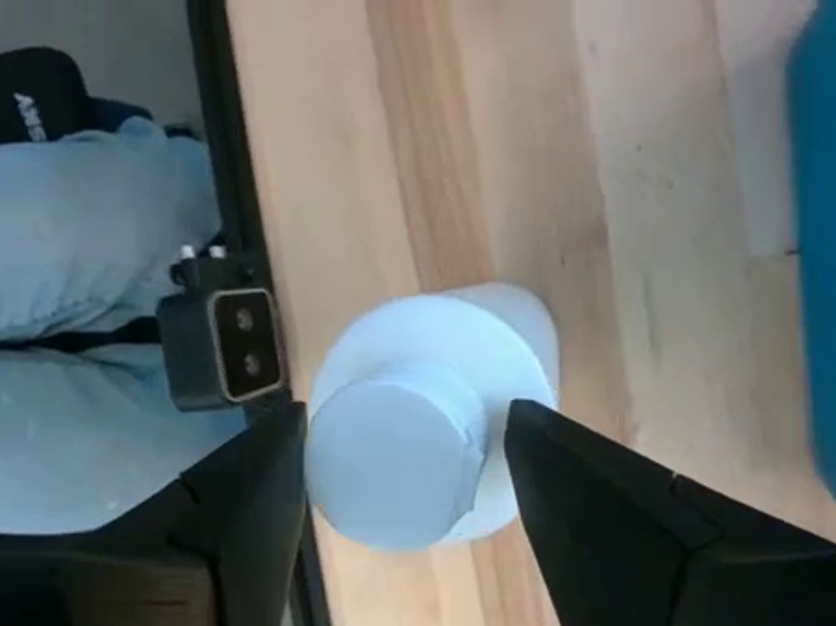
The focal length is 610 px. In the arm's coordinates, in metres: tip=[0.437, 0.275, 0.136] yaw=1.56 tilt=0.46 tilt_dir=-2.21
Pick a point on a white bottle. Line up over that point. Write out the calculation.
White bottle: at (425, 436)
Where the gripper would land: (423, 432)
Gap right in the image ≈ 0.004 m
Gap up in the image ≈ 0.003 m
Image right, in the arm's axes = (cos(yaw), sin(yaw)) = (cos(1.56), sin(1.56)) = (0.011, 1.000)
Image up, in the arm's axes = (-sin(yaw), cos(yaw)) = (-1.000, 0.011)
Move = gap right × image right + gap up × image up = 0.004 × (0.011, 1.000) + 0.003 × (-1.000, 0.011) = (-0.003, 0.004) m
New position = tip + move = (0.437, 0.275) + (-0.003, 0.004) = (0.434, 0.279) m
Distance to move = √((-0.003)² + 0.004²) = 0.005 m
Already lined up (within 0.02 m)? 0.005 < 0.02, so yes
